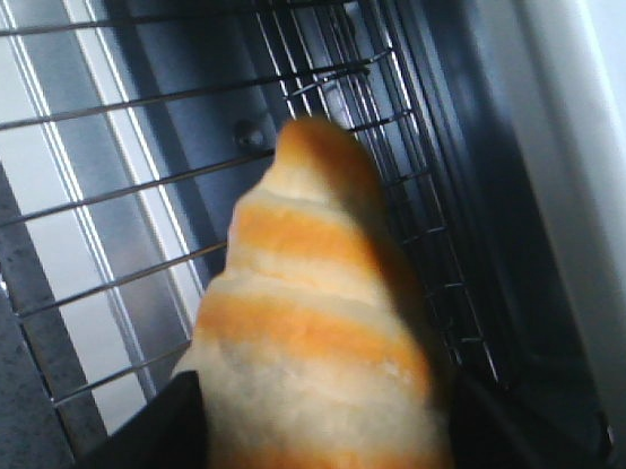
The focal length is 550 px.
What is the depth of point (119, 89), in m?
0.21
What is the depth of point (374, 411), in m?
0.10
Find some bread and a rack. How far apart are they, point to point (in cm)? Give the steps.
Bread: at (310, 339), depth ≈ 10.2 cm
Rack: at (118, 192), depth ≈ 19.9 cm
Gap in the image plane ≈ 8.3 cm
Depth gap = 19.9 - 10.2 = 9.7 cm
Total distance = √(gap in the image plane² + depth gap²) = √(8.3² + 9.7²) = 12.8 cm
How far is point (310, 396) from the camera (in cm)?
9.9
